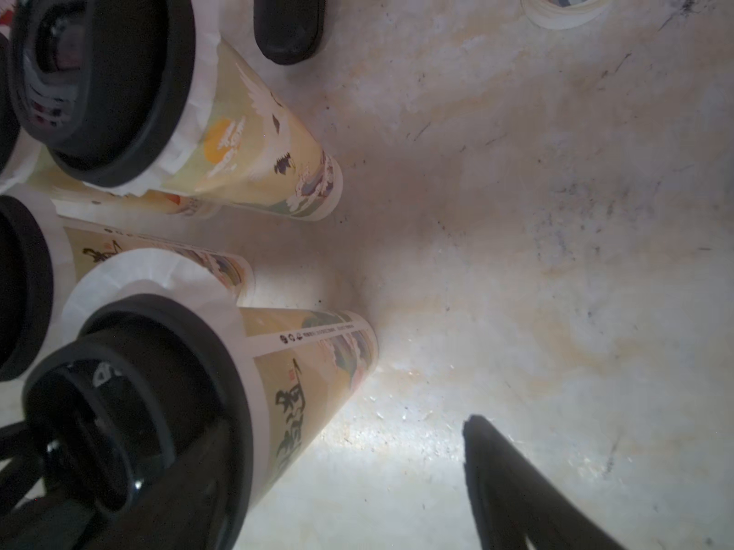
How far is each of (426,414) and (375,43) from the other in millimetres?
273

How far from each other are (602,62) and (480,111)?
0.073 metres

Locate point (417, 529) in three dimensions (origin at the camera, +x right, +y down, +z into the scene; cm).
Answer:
(3.7, 17.9, 23.9)

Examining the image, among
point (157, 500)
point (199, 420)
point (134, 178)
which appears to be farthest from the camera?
point (134, 178)

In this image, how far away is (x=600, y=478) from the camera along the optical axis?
20.6 cm

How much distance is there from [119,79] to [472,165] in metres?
0.205

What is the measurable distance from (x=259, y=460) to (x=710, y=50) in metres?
0.302

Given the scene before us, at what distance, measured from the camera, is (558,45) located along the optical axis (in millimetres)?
210

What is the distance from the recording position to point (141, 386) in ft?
0.251

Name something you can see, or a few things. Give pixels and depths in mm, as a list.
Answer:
- milk tea cup (312,390): 128 mm
- paper (149,280): 98 mm

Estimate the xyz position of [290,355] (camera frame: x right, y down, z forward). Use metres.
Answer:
(-0.030, 0.030, 0.119)

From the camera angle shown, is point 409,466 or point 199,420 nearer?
point 199,420

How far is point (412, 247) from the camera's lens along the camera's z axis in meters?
0.238

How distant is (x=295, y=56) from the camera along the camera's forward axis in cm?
26.1

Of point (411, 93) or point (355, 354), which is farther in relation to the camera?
point (411, 93)

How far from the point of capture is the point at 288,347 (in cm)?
12.1

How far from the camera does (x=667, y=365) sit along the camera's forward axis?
0.196 meters

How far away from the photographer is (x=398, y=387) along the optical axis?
24.2cm
